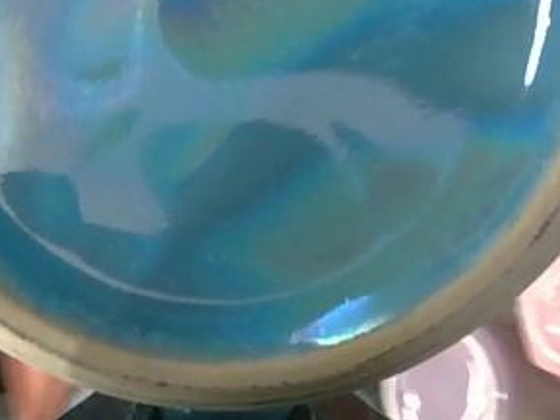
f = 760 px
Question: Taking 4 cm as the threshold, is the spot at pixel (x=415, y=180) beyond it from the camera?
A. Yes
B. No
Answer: A

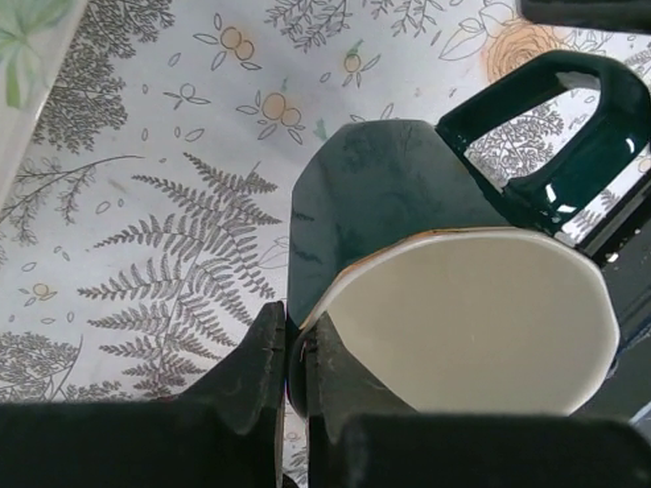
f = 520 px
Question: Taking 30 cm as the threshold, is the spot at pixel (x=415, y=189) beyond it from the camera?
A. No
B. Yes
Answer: A

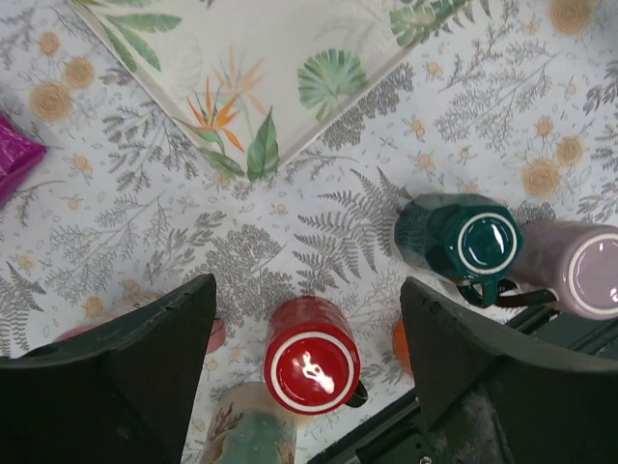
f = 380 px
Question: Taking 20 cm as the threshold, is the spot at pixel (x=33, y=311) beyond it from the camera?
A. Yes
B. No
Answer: A

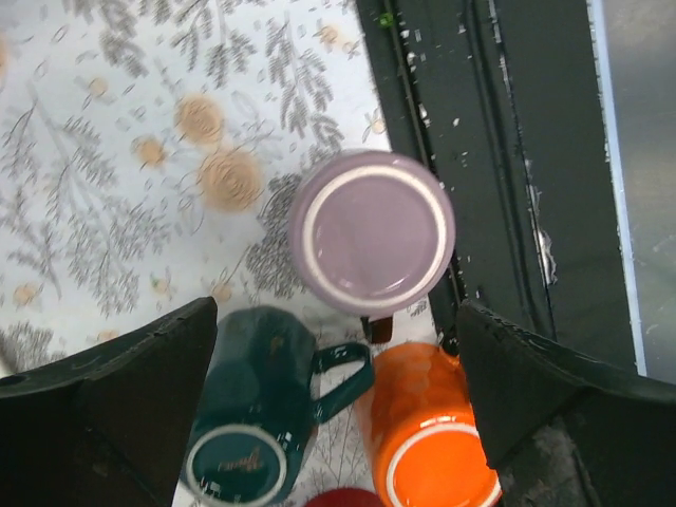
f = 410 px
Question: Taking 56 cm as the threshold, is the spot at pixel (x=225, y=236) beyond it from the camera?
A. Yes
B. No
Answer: B

